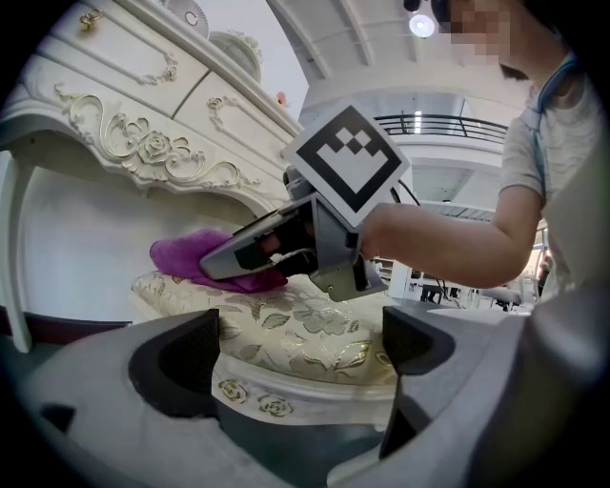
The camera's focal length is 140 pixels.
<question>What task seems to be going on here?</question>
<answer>wiping a cushioned seat</answer>
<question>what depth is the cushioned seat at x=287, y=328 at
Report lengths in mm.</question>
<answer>94 mm.</answer>
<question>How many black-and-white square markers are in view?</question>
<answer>just one</answer>
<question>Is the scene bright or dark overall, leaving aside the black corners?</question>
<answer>bright</answer>
